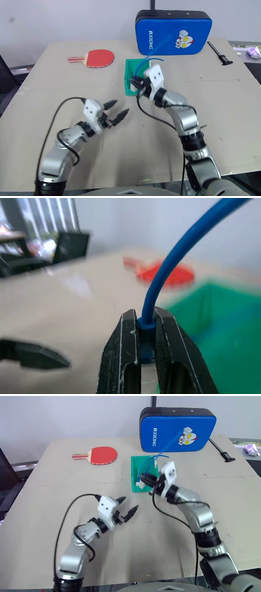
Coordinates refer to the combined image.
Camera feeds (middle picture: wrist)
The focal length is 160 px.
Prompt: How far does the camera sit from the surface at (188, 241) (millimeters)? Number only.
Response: 62

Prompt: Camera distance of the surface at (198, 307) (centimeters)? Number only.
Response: 23.2

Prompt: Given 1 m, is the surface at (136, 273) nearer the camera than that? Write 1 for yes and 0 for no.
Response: 1

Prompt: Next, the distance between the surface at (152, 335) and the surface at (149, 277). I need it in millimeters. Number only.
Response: 376

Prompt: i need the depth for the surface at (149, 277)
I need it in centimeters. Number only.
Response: 44.9

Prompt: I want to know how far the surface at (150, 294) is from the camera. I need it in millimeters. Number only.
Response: 75

